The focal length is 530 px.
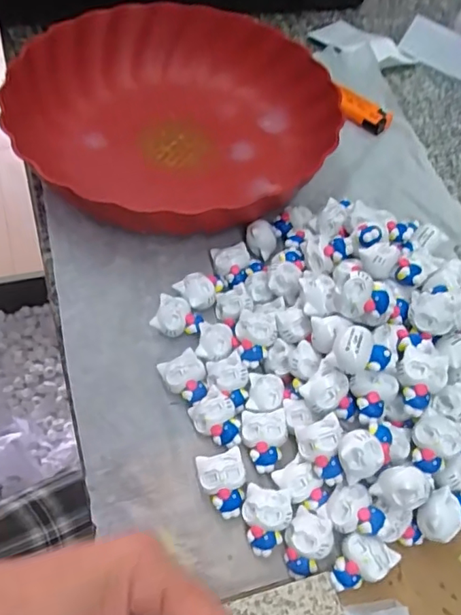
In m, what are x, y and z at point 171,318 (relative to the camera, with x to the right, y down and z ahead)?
(-0.037, 0.010, 0.339)

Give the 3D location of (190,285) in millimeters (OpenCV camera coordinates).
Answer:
(-26, -12, 355)

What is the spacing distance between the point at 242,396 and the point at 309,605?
121 mm

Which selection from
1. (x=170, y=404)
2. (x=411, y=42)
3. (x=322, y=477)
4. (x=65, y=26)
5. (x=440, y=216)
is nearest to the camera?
(x=322, y=477)

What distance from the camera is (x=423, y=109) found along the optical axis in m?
0.515

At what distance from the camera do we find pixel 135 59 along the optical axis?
0.505m

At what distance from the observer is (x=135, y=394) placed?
12.64 inches

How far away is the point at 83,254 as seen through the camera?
1.278ft

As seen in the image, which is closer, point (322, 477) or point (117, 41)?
point (322, 477)

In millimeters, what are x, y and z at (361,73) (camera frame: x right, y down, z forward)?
(124, -214, 526)

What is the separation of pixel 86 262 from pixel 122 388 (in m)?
0.107

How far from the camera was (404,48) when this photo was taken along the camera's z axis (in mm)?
563

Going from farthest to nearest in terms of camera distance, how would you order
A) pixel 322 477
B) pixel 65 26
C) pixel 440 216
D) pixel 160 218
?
pixel 65 26 → pixel 440 216 → pixel 160 218 → pixel 322 477

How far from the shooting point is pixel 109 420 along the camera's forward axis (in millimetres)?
312

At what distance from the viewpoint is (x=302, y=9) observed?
597 millimetres

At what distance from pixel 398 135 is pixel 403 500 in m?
0.350

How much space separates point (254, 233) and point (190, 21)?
0.245 m

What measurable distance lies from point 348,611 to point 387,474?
0.072 metres

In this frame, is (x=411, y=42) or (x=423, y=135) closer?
(x=423, y=135)

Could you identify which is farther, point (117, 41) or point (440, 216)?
point (117, 41)

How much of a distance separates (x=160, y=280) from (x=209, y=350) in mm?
75

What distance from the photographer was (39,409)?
1000 mm

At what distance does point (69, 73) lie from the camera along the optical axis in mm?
469
